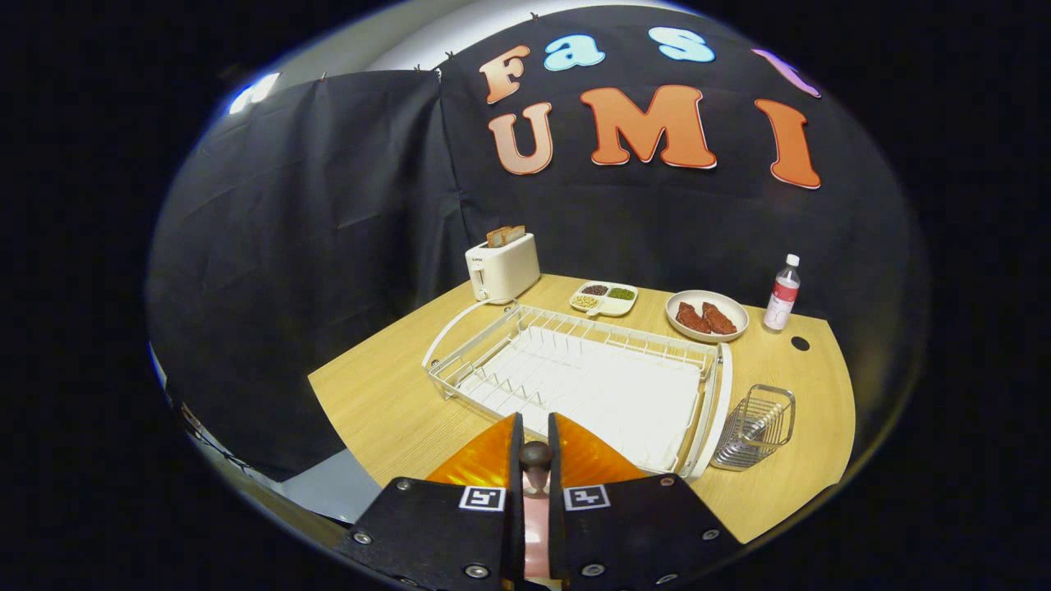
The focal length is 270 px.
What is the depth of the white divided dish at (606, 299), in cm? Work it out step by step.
Real size ≈ 16.4 cm
Edges: (570, 298), (636, 298)
Apparent size = 636 - 570 = 66 px
Depth = focal length * real size / apparent size = 270 * 16.4 / 66 = 67.1 cm
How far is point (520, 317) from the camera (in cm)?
52.6
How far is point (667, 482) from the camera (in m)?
0.06
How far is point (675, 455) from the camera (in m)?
0.25
